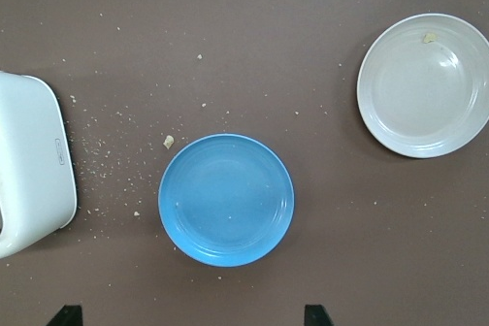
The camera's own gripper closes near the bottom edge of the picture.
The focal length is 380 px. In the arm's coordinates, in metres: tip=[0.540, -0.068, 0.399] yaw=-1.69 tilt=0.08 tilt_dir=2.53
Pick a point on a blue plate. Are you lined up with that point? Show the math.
Blue plate: at (227, 186)
Where the gripper would land: (222, 169)
Gap right in the image ≈ 0.007 m
Gap up in the image ≈ -0.025 m
Image right, in the arm's axes = (cos(yaw), sin(yaw)) = (cos(-1.69), sin(-1.69)) = (-0.119, -0.993)
Image up, in the arm's axes = (-sin(yaw), cos(yaw)) = (0.993, -0.119)
Move = gap right × image right + gap up × image up = 0.007 × (-0.119, -0.993) + (-0.025) × (0.993, -0.119) = (-0.026, -0.004) m
Goal = tip + move = (0.540, -0.068) + (-0.026, -0.004) = (0.514, -0.072) m
Length of the move = √((-0.026)² + (-0.004)²) = 0.026 m
Lined up (within 0.02 m)? 0.026 ≥ 0.02, so no
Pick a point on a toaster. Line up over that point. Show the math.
Toaster: at (12, 111)
Where the gripper would land: (222, 169)
Gap right in the image ≈ -0.236 m
Gap up in the image ≈ 0.093 m
Image right, in the arm's axes = (cos(yaw), sin(yaw)) = (cos(-1.69), sin(-1.69)) = (-0.119, -0.993)
Image up, in the arm's axes = (-sin(yaw), cos(yaw)) = (0.993, -0.119)
Move = gap right × image right + gap up × image up = -0.236 × (-0.119, -0.993) + 0.093 × (0.993, -0.119) = (0.120, 0.223) m
Goal = tip + move = (0.540, -0.068) + (0.120, 0.223) = (0.660, 0.155) m
Length of the move = √(0.120² + 0.223²) = 0.253 m
Lined up before moving (within 0.02 m)? 0.253 ≥ 0.02, so no
